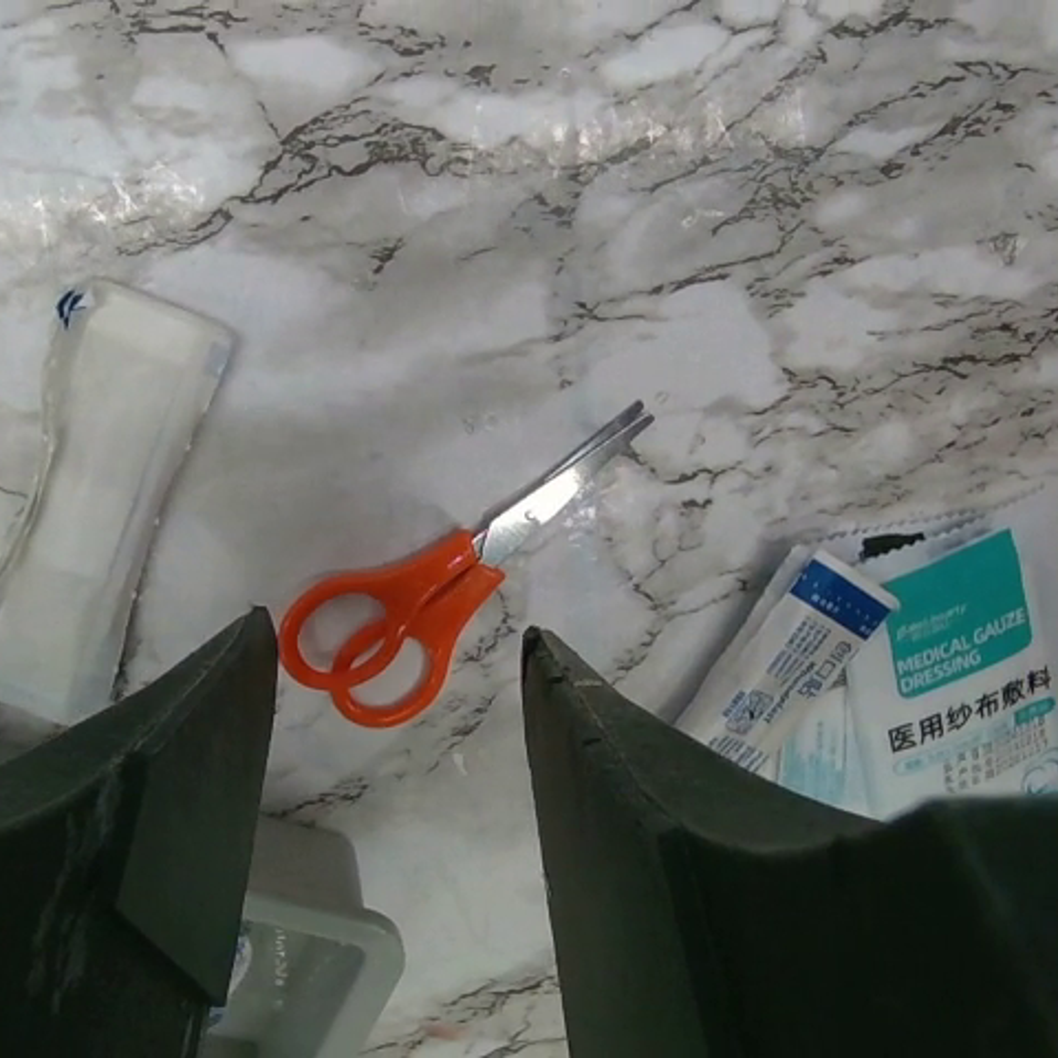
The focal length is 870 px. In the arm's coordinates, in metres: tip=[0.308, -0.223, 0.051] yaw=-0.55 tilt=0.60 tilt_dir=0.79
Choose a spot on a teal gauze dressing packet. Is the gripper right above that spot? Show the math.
Teal gauze dressing packet: pixel (962, 695)
Spot straight below the gripper: (370, 582)
Error right in the image ≈ 0.144 m
Error up in the image ≈ -0.035 m
Image right, in the arm's axes = (cos(yaw), sin(yaw)) = (cos(-0.55), sin(-0.55)) = (0.853, -0.523)
Image up, in the arm's axes = (-sin(yaw), cos(yaw)) = (0.523, 0.853)
Move = error right * image right + error up * image up = 0.144 * (0.853, -0.523) + (-0.035) * (0.523, 0.853) = (0.105, -0.105) m
Goal = tip + move = (0.308, -0.223) + (0.105, -0.105) = (0.413, -0.328) m
Length of the move = sqrt(0.105^2 + (-0.105)^2) = 0.148 m
Lined up (within 0.02 m)? 0.148 >= 0.02, so no
